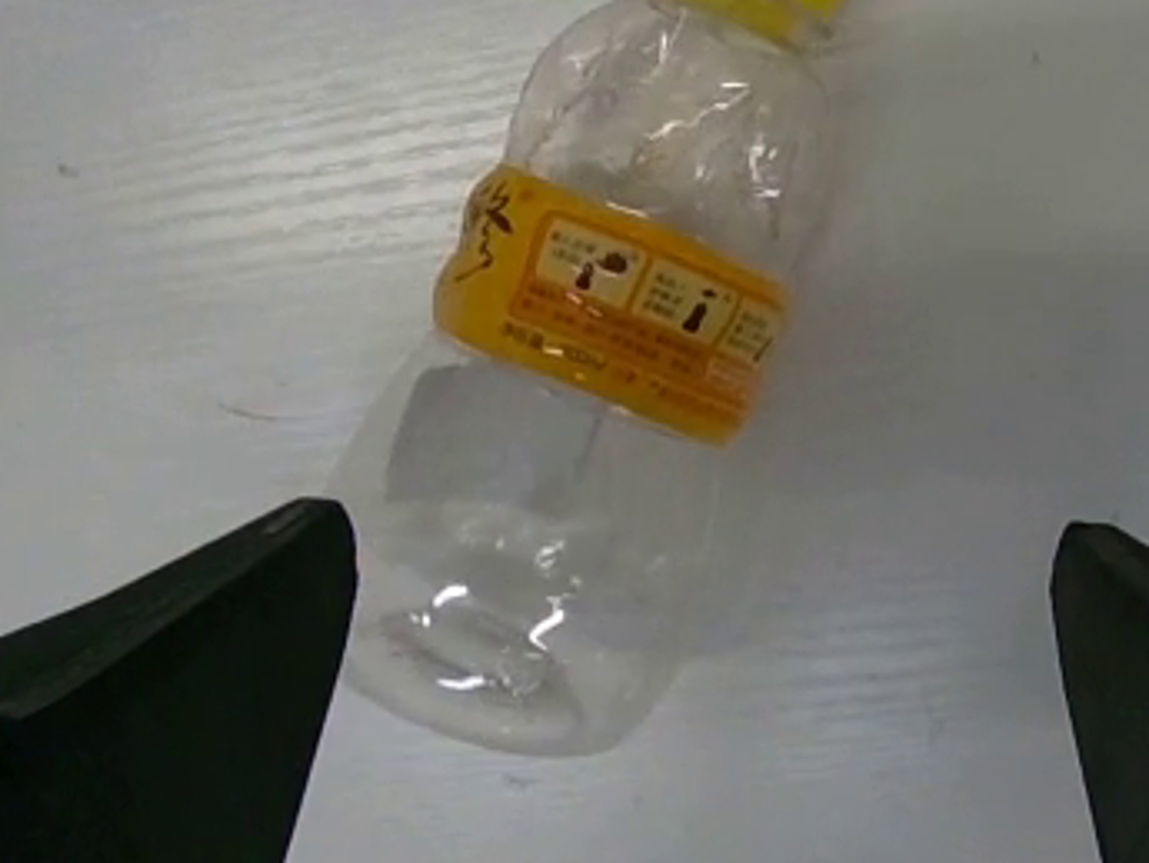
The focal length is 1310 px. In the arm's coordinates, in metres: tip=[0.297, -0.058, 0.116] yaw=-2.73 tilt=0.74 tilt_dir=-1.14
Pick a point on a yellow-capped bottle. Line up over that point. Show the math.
Yellow-capped bottle: at (531, 481)
Going straight down, the gripper lands at: (721, 444)
Error right in the image ≈ -0.039 m
Error up in the image ≈ -0.017 m
Image right, in the arm's axes = (cos(yaw), sin(yaw)) = (cos(-2.73), sin(-2.73)) = (-0.916, -0.400)
Image up, in the arm's axes = (-sin(yaw), cos(yaw)) = (0.400, -0.916)
Move = error right × image right + error up × image up = -0.039 × (-0.916, -0.400) + (-0.017) × (0.400, -0.916) = (0.029, 0.031) m
Target = tip + move = (0.297, -0.058) + (0.029, 0.031) = (0.326, -0.027) m
Length of the move = √(0.029² + 0.031²) = 0.042 m
Already lined up (within 0.02 m)? 0.042 ≥ 0.02, so no
